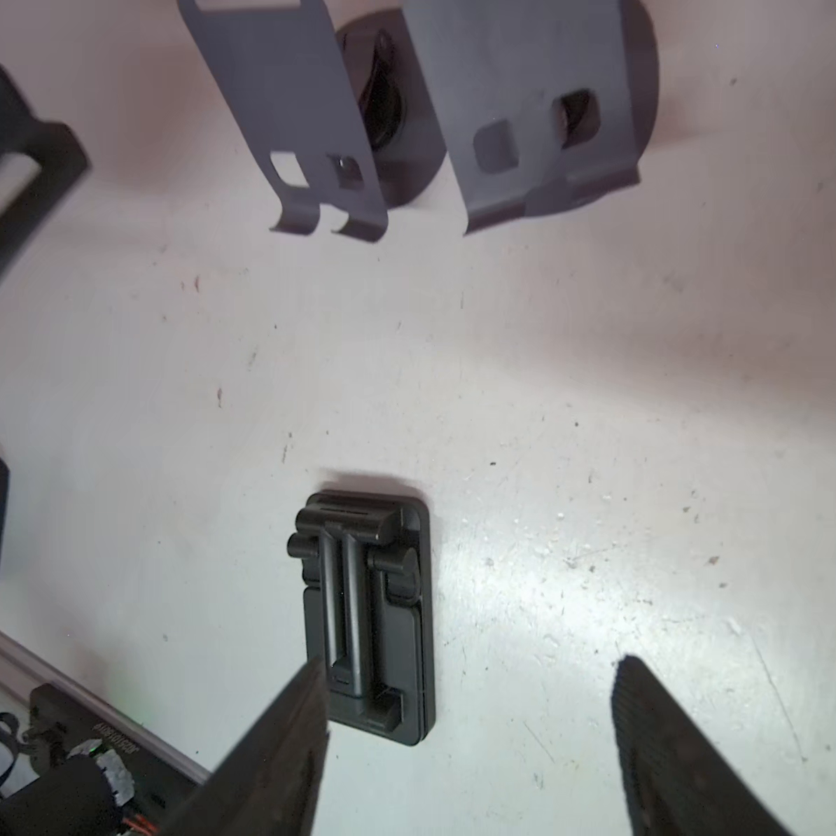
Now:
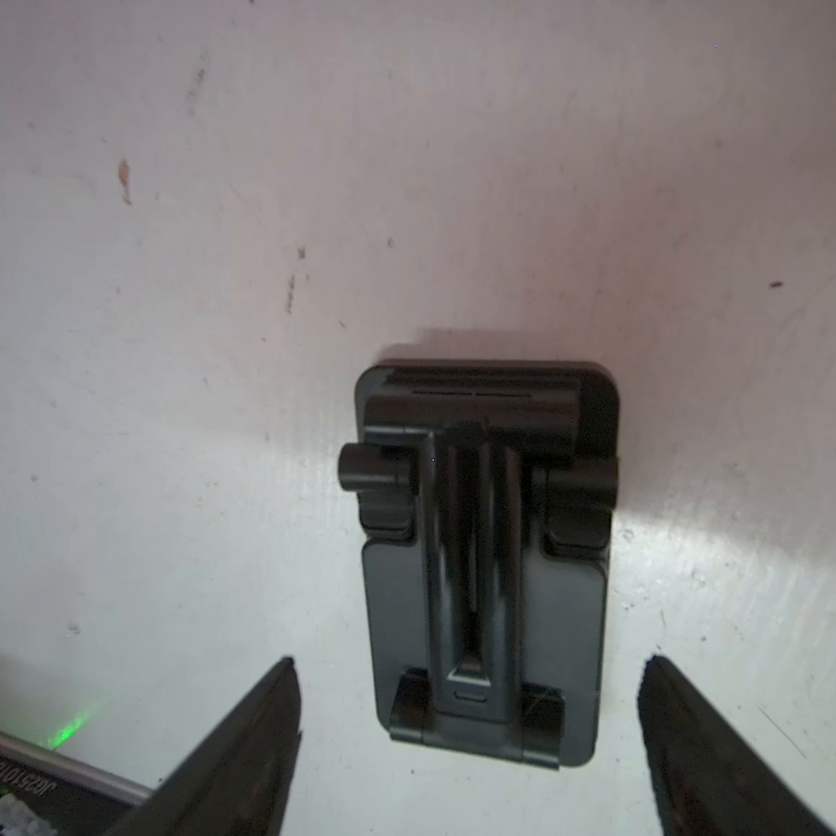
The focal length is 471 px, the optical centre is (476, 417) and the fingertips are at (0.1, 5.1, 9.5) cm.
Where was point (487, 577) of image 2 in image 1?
[351, 612]
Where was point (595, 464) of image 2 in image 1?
[402, 551]
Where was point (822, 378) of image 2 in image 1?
[520, 513]
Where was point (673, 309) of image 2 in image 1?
[449, 472]
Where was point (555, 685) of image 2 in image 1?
[396, 685]
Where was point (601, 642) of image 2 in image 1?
[417, 658]
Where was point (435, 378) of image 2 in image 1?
[335, 501]
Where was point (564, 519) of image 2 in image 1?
[395, 581]
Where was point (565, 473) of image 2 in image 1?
[383, 556]
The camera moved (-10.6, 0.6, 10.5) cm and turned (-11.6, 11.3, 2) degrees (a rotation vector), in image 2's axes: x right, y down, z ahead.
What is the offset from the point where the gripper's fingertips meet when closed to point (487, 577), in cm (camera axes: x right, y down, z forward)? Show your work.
In image 1: (351, 612)
Lens distortion: small
Without the rotation = (351, 612) rotated by (11.6, -11.3, -2) degrees = (262, 523)
Disparity in x = 262 − 487 = -225 px
Pixels from centre = 262 − 476 = -214 px
Depth = (focal length × move right − pixels from centre × move ahead) / disparity = (471 × (-10.6) − (-214) × 10.5) / (-225) = (-4992.6 − (-2247)) / (-225) = -2745.6 / (-225) = 12.2 cm
Right of the camera ≈ 0.3 cm
Down from the camera ≈ 3.9 cm
From the fingertips = (right, down, depth) − fingertips = (0.3, 3.9, 12.2) − (0.1, 5.1, 9.5) = (0.2, -1.2, 2.7) cm
If I closed now, would that point be between the fingertips? no
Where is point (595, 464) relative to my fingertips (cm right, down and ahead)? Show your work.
In image 1: (402, 551)
Lens distortion: small
Without the rotation = (402, 551) rotated by (11.6, -11.3, -2) degrees = (310, 460)
Disparity in x = 310 − 595 = -285 px
Pixels from centre = 310 − 476 = -166 px
Depth = (focal length × move right − pixels from centre × move ahead) / disparity = (471 × (-10.6) − (-166) × 10.5) / (-285) = (-4992.6 − (-1743)) / (-285) = -3249.6 / (-285) = 11.4 cm
Right of the camera = (x − centre x) × depth / focal length = (595 − 476) × 11.4 / 471 = 2.9 cm
Down from the camera = (y − centre y) × depth / focal length = (464 − 417) × 11.4 / 471 = 1.1 cm
From the fingertips = (right, down, depth) − fingertips = (2.9, 1.1, 11.4) − (0.1, 5.1, 9.5) = (2.8, -4.0, 1.9) cm
If I closed now, would that point be between the fingertips? no
